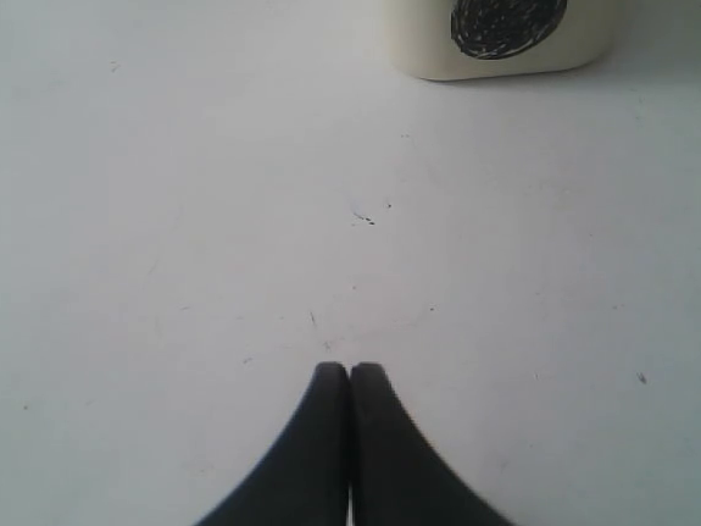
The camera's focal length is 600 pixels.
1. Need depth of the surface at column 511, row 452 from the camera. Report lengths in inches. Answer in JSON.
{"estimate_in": 9.1}
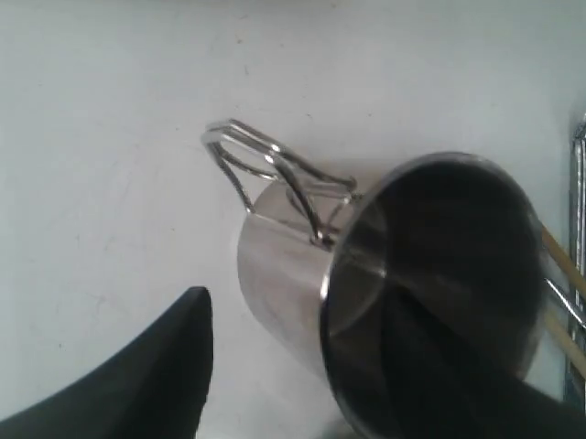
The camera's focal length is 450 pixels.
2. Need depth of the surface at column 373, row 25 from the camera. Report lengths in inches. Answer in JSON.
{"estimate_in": 8.9}
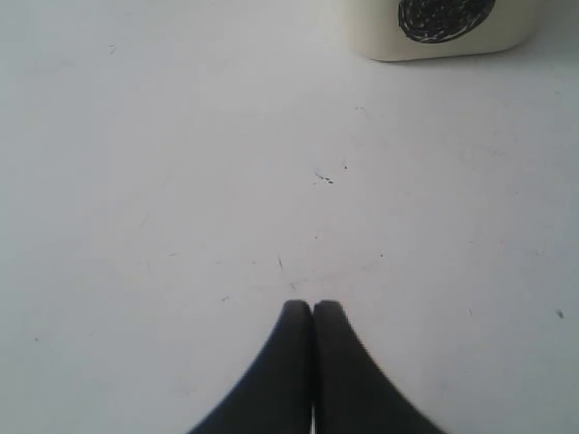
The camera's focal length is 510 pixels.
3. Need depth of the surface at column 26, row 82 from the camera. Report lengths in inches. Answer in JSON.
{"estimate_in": 17.1}
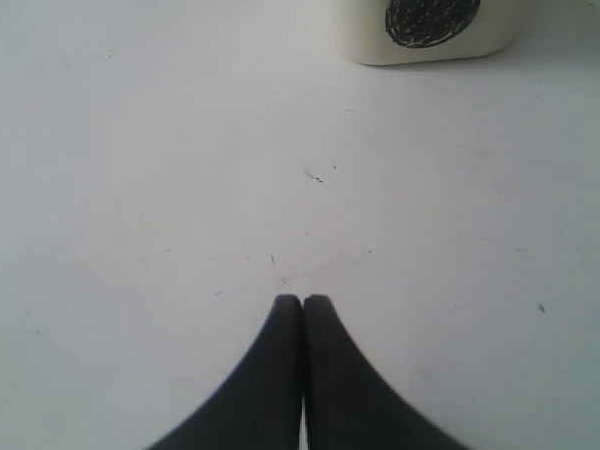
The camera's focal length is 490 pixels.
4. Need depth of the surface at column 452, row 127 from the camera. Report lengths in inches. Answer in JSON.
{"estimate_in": 13.8}
